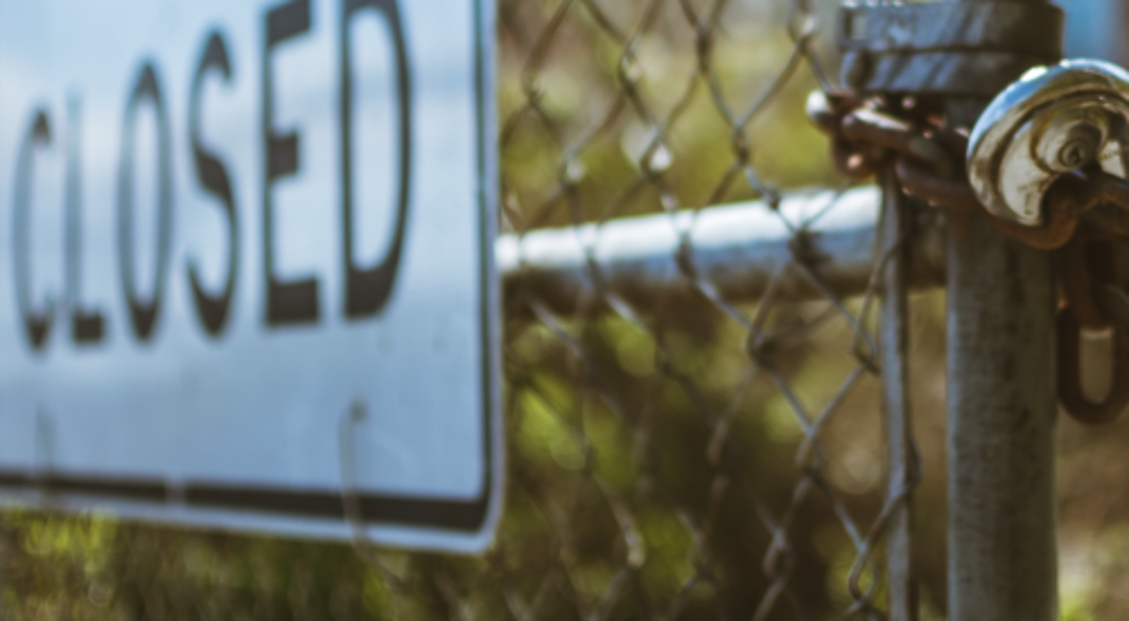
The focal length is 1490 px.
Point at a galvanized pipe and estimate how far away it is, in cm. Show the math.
Location: (707, 251)
Endpoints: (500, 269), (938, 238)
Apparent size = √((938 - 500)² + (269 - 238)²) = 439 px
Physical size ≈ 22.0 cm
Distance from the camera = focal length · physical size / apparent size = 1490 · 22.0 / 439 = 74.7 cm
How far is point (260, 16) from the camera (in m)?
0.908
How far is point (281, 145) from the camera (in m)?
0.884
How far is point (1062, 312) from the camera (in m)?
0.641
